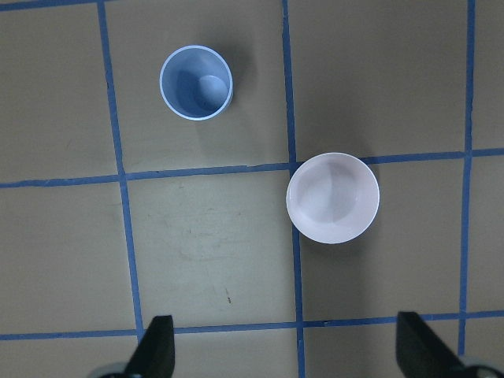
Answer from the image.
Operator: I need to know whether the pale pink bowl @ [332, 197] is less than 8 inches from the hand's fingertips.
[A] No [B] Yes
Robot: [A]
